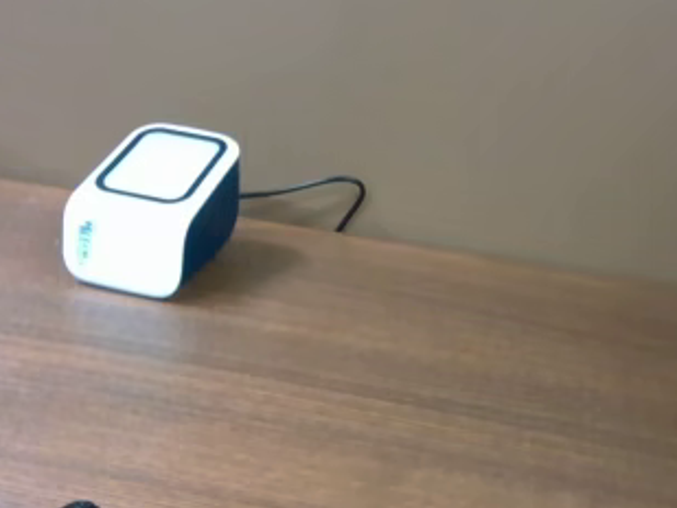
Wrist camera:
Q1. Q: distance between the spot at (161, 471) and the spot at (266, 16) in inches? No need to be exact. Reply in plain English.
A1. Close to 15 inches.

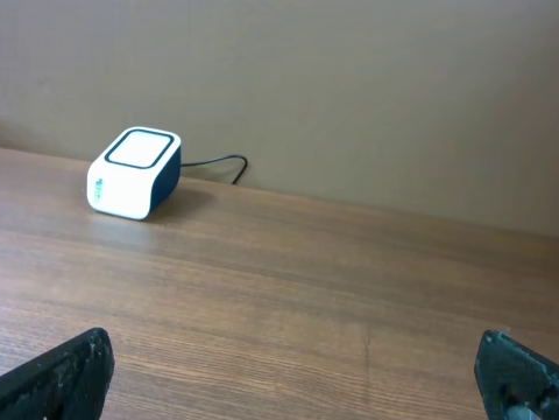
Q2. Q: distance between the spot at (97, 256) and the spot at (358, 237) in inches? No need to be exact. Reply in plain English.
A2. Close to 13 inches.

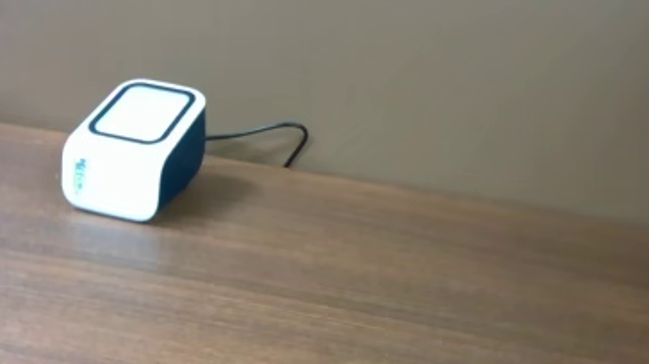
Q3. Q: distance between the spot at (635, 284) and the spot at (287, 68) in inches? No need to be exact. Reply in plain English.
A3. Close to 16 inches.

